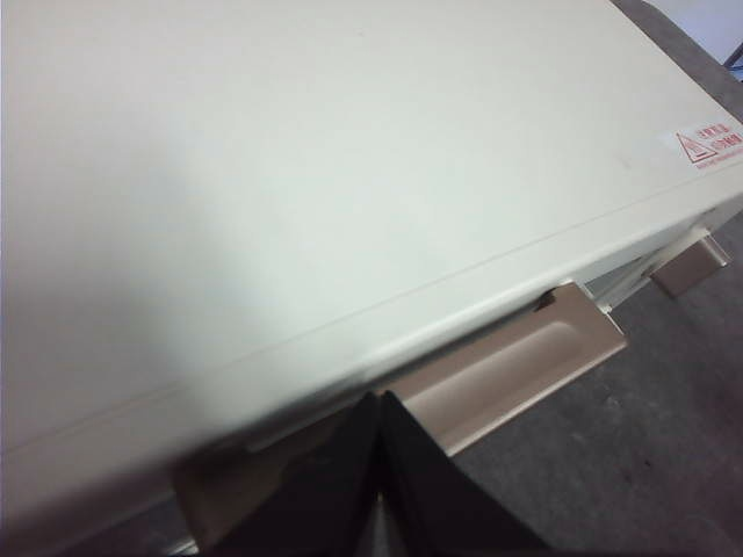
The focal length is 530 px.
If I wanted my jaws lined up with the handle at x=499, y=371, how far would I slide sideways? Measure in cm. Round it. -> right: 3
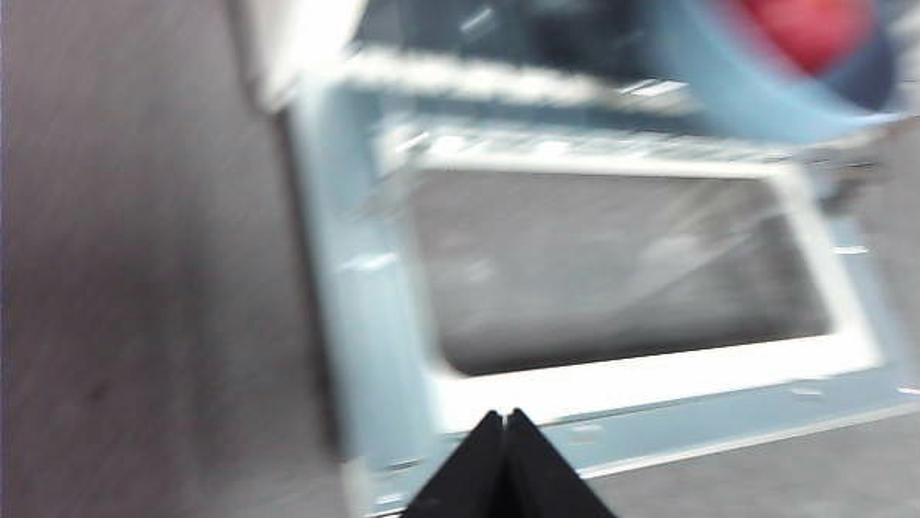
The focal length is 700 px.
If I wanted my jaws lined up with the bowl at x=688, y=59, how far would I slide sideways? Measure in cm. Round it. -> right: 8
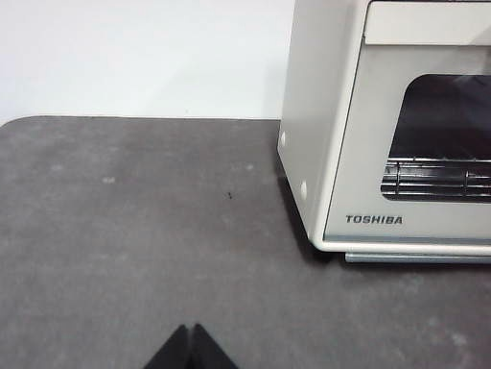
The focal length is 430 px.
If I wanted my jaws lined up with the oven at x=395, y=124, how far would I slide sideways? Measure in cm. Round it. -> right: 13
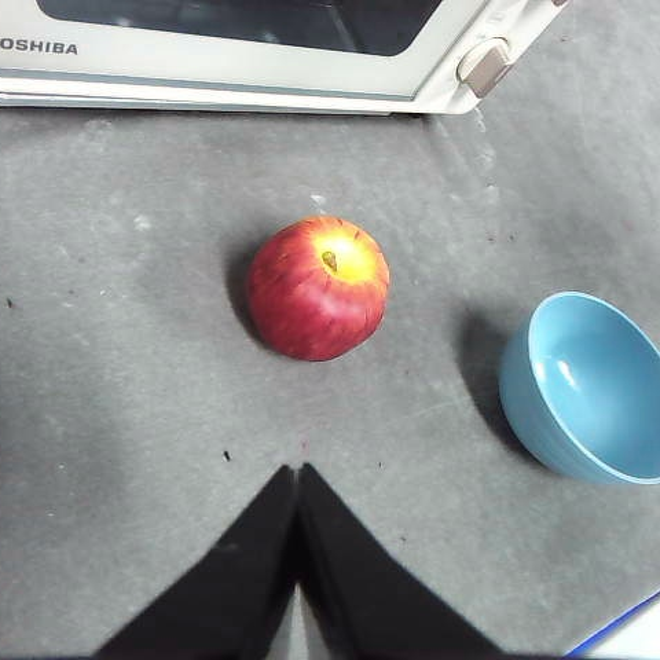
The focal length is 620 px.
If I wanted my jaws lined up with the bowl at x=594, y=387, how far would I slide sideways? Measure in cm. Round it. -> right: 20
